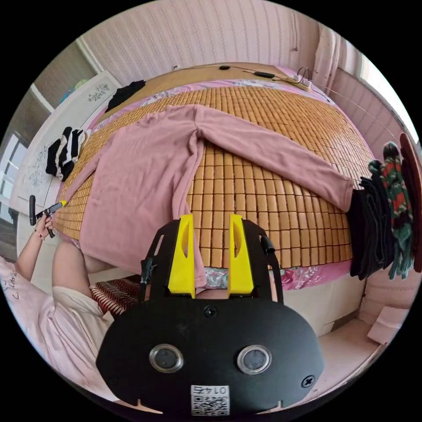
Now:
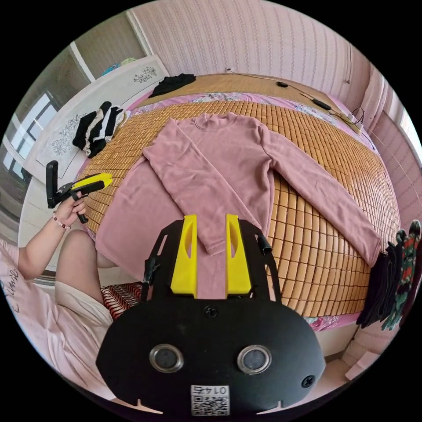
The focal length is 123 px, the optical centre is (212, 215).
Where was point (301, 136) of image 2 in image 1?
[233, 105]
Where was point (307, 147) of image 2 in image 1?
[238, 112]
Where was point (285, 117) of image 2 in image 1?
[219, 94]
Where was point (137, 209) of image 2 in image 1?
[103, 206]
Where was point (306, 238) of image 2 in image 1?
[239, 186]
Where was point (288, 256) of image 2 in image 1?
[222, 207]
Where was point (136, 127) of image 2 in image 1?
[96, 143]
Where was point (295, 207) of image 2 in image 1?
[222, 163]
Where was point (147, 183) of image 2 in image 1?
[108, 185]
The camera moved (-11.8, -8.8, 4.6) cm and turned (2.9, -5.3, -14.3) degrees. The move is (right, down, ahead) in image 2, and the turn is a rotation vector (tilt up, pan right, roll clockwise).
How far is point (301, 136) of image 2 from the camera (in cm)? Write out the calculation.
Same point in image 1: (233, 105)
Lens distortion: too large to triangulate
Estimated depth ≈ 35.6 cm
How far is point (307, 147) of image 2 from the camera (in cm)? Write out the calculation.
Same point in image 1: (238, 112)
Lens distortion: too large to triangulate
Estimated depth ≈ 32.9 cm
